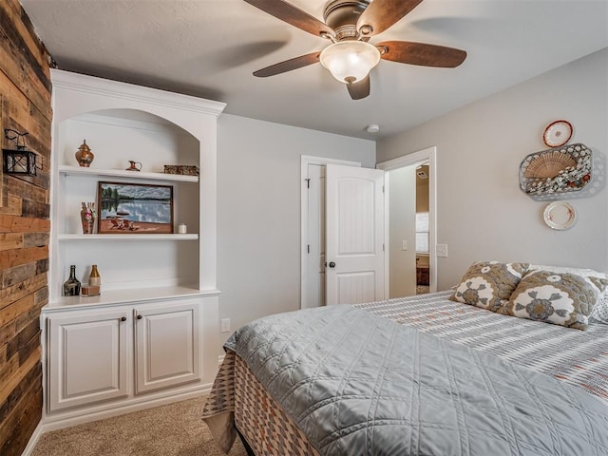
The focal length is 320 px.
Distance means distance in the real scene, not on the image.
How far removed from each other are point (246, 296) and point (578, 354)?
254cm

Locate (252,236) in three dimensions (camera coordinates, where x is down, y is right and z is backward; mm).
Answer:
(82, -524, -3209)

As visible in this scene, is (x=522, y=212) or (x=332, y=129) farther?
(x=332, y=129)

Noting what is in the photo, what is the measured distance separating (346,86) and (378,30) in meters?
1.05

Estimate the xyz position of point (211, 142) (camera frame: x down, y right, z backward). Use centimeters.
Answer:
(-71, -77, -263)

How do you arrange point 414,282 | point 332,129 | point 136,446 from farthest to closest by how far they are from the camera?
point 414,282, point 332,129, point 136,446

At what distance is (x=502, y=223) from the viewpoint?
2559 mm

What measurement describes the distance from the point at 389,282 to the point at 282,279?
160 centimetres

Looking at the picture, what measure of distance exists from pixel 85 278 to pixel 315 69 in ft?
7.90

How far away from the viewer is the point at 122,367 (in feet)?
7.29

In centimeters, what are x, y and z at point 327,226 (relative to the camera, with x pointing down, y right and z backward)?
(-2, 25, -342)

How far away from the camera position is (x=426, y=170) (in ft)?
19.1

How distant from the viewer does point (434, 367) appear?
1.13 metres

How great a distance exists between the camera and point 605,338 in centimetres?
149

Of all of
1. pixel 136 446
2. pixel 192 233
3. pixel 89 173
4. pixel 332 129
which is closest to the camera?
pixel 136 446

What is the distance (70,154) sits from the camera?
8.29 ft

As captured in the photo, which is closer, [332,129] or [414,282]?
[332,129]

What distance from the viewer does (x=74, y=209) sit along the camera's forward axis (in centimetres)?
251

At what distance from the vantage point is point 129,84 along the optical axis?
7.64 feet

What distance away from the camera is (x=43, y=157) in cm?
196

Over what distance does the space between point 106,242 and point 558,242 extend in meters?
3.40

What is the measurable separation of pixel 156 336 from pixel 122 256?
790 mm
